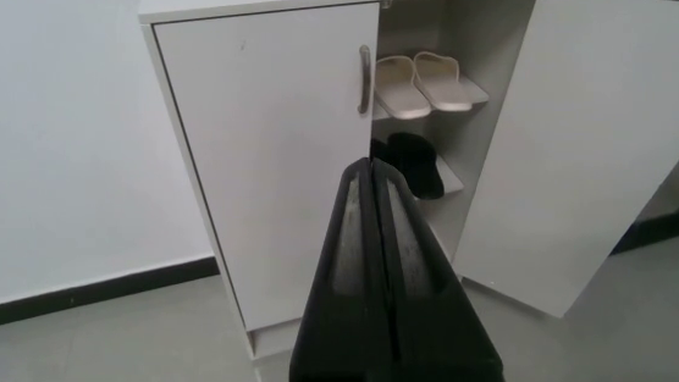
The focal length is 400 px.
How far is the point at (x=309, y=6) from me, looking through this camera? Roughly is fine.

It's roughly 14 in from the lens.

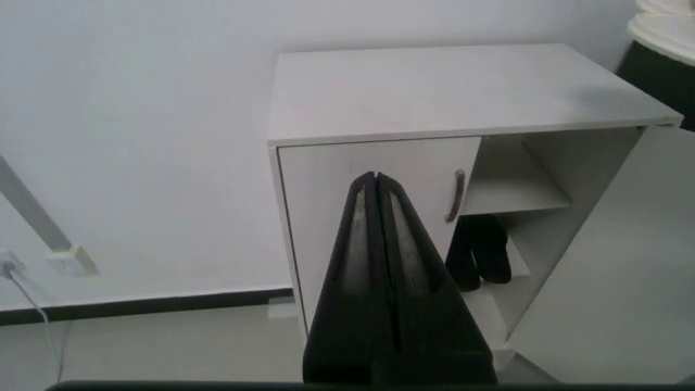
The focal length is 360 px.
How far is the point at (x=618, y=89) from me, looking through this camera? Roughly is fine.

It's roughly 17 in from the lens.

